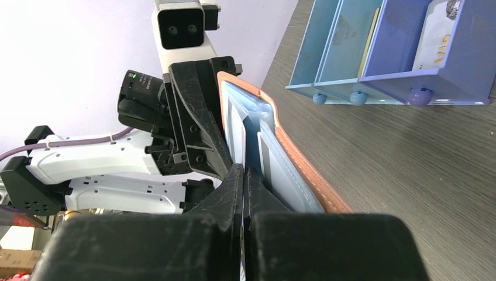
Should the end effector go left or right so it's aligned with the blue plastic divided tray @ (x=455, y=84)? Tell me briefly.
I'm going with right.
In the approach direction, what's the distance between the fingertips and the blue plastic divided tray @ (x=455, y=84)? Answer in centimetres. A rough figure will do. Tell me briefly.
I'd say 7 cm.
